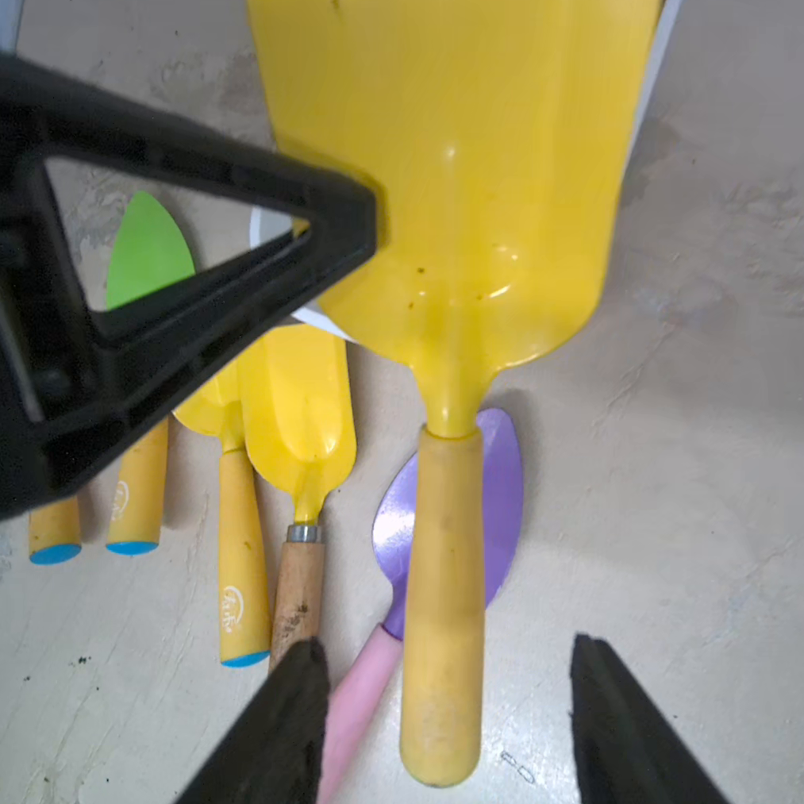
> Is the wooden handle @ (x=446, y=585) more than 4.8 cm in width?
nope
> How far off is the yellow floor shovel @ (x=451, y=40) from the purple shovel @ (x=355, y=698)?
25.9 cm
